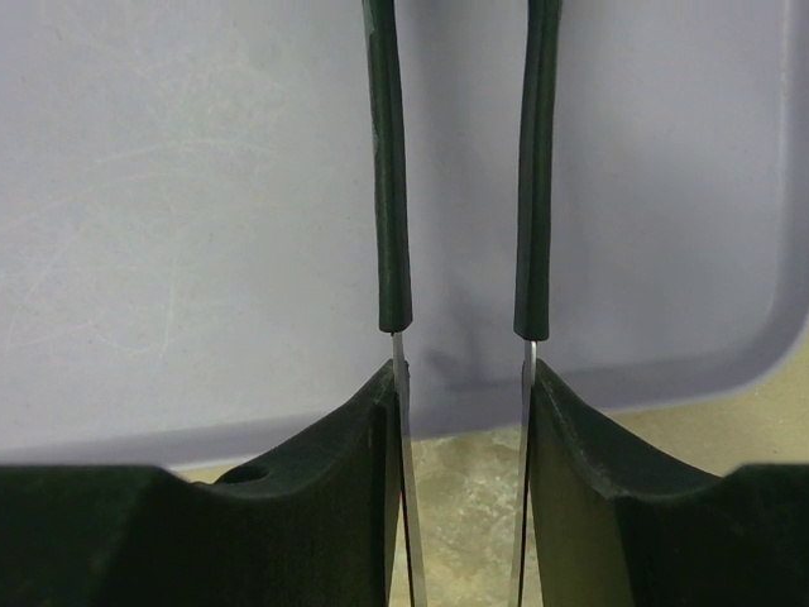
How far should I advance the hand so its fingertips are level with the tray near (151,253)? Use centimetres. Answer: 2.7cm
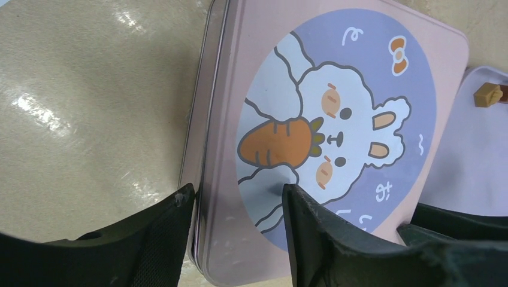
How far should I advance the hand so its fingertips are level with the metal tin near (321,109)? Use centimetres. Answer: 3.7cm
